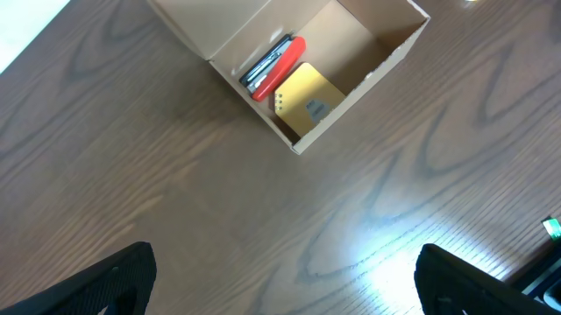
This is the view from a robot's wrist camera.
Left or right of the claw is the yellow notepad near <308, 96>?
right
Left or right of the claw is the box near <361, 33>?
right
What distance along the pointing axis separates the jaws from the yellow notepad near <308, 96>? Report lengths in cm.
30.5 cm
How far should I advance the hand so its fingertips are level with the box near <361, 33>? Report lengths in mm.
354 mm
